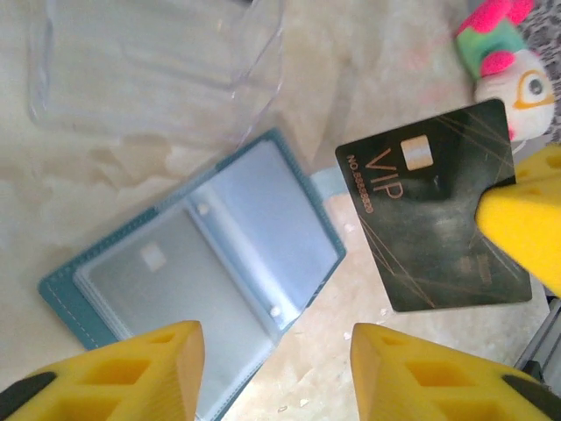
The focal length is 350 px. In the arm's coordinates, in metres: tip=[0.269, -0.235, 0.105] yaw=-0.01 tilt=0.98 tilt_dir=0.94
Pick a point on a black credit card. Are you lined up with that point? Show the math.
Black credit card: at (434, 206)
Where the gripper would land if it went straight down: (151, 328)
Error right in the picture ≈ 0.055 m
Error up in the picture ≈ 0.044 m
Picture right, in the arm's axes = (cos(yaw), sin(yaw)) = (cos(-0.01), sin(-0.01)) = (1.000, -0.010)
Picture up, in the arm's axes = (-sin(yaw), cos(yaw)) = (0.010, 1.000)
Move = error right × picture right + error up × picture up = 0.055 × (1.000, -0.010) + 0.044 × (0.010, 1.000) = (0.055, 0.043) m
Goal = tip + move = (0.269, -0.235) + (0.055, 0.043) = (0.324, -0.192) m
Length of the move = √(0.055² + 0.043²) = 0.070 m
Lined up (within 0.02 m)? 0.070 ≥ 0.02, so no
